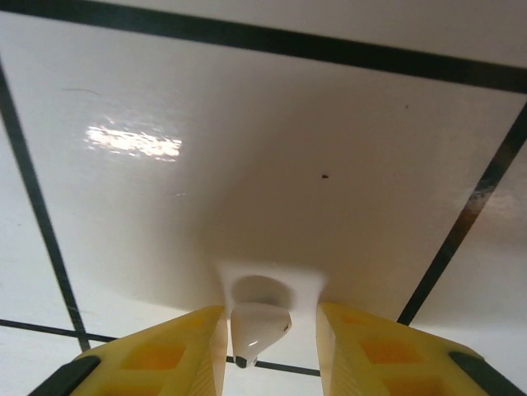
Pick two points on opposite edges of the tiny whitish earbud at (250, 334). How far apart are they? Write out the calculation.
Real size: about 1.5 cm
Opposite edges: (230, 334), (284, 334)
Size in the image = 284 - 230 = 54 px
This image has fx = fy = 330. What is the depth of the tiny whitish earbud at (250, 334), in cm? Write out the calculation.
Distance = focal length * real size / size in the image = 330 * 1.5 / 54 = 9.2 cm
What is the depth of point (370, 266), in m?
0.081
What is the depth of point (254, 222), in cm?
7.7
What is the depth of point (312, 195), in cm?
7.1
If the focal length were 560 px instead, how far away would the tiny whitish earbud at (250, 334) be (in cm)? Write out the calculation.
Distance = focal length * real size / size in the image = 560 * 1.5 / 54 = 15.6 cm
